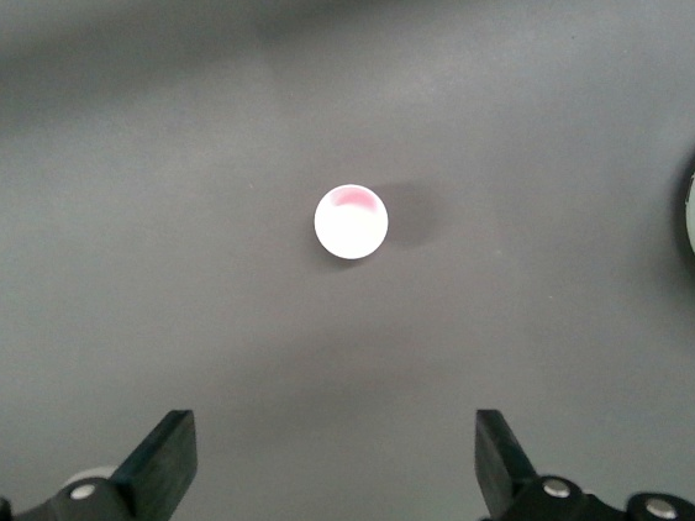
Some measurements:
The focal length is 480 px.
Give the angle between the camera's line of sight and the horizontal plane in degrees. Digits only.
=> 78
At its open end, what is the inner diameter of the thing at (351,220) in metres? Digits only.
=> 0.073
